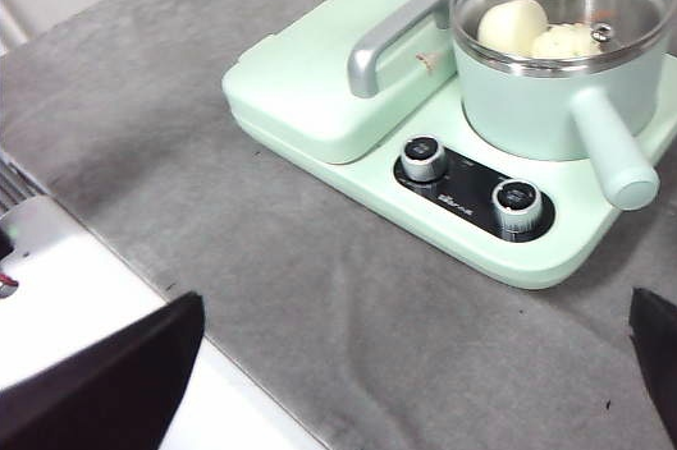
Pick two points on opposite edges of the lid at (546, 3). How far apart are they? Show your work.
Real span ≈ 15.4 cm
Opposite edges: (452, 3), (675, 3)
Span in pixels = 675 - 452 = 223 px
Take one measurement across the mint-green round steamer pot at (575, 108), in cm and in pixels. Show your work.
Real span ≈ 14.5 cm
Opposite edges: (455, 58), (659, 78)
Span in pixels = √((659 - 455)² + (78 - 58)²) = 205 px
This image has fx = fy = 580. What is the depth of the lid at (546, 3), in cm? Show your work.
Distance = focal length × real span / span in pixels = 580 × 15.4 / 223 = 40.1 cm
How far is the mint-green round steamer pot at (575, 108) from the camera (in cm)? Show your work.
Distance = focal length × real span / span in pixels = 580 × 14.5 / 205 = 41.0 cm
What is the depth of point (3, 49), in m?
1.358
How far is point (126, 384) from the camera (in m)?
0.095
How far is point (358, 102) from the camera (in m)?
0.462
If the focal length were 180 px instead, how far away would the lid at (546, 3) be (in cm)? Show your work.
Distance = focal length × real span / span in pixels = 180 × 15.4 / 223 = 12.4 cm
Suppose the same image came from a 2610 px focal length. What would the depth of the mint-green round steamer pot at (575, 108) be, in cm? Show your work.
Distance = focal length × real span / span in pixels = 2610 × 14.5 / 205 = 184.6 cm
